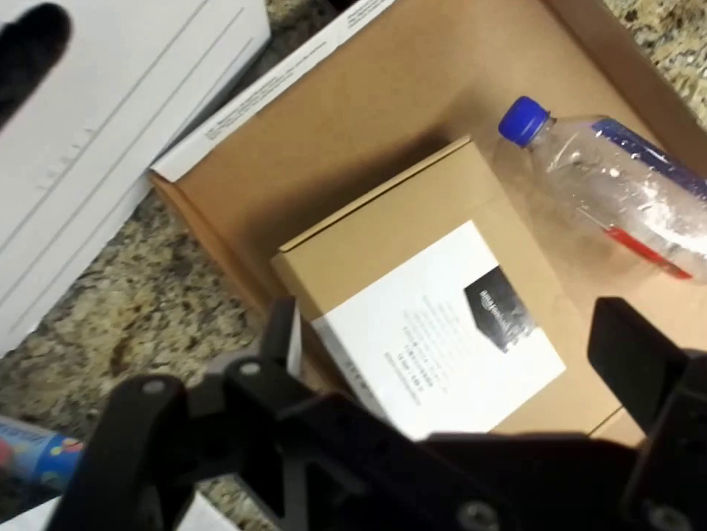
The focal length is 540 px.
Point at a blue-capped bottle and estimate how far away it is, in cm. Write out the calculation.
Pixel: (650, 203)
Edges: (596, 226), (650, 144)
Apparent size = sqrt((650 - 596)^2 + (226 - 144)^2) = 98 px
Actual size: about 6.5 cm
Distance from the camera = focal length * actual size / apparent size = 540 * 6.5 / 98 = 35.8 cm
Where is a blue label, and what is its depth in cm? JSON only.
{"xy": [611, 130], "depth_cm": 37.5}
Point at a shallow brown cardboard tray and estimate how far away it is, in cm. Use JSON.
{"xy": [418, 85], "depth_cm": 41.3}
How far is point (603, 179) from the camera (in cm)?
36.9
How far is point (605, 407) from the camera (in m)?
0.391
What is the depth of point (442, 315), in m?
0.371
